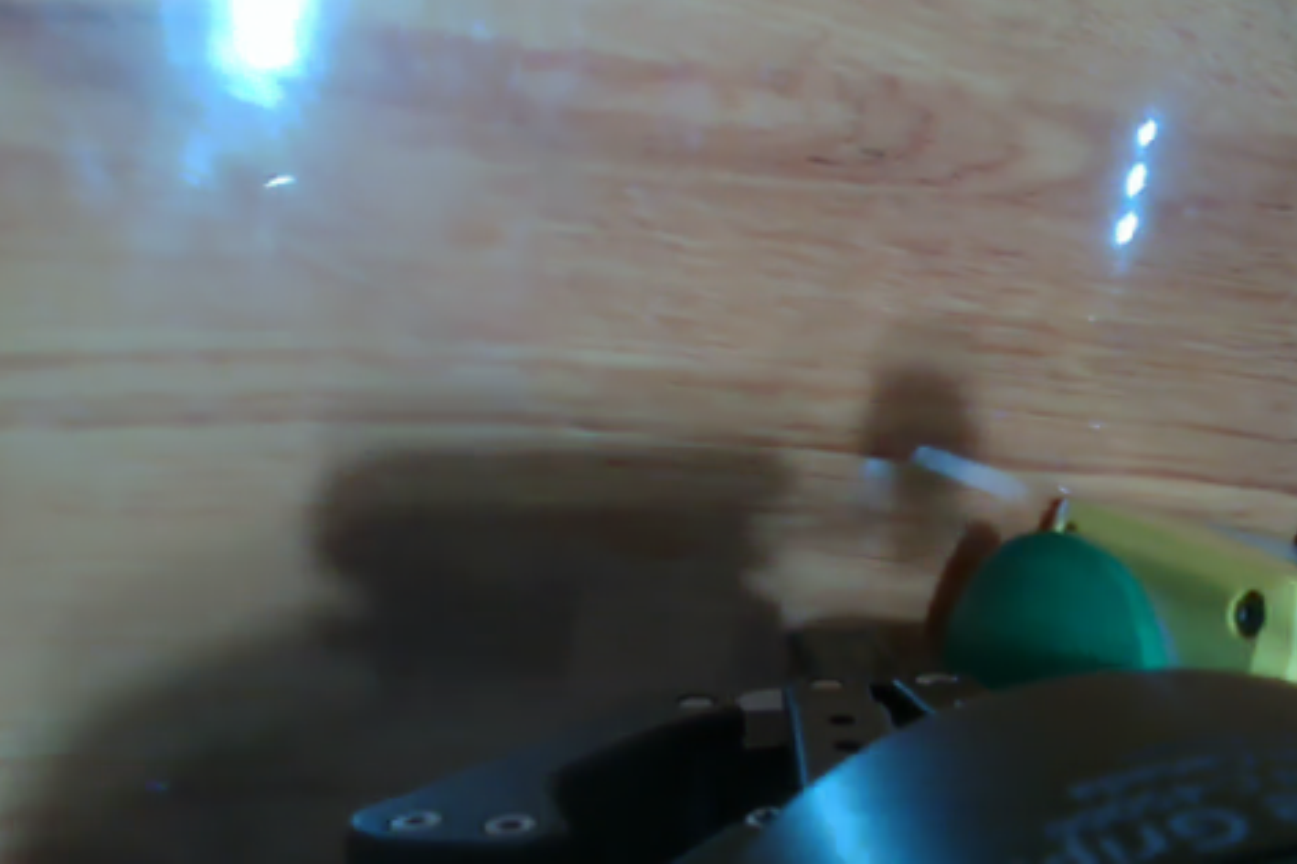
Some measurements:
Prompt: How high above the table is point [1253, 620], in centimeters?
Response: 7 cm.

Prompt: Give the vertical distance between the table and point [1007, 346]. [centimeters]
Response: 0 cm.

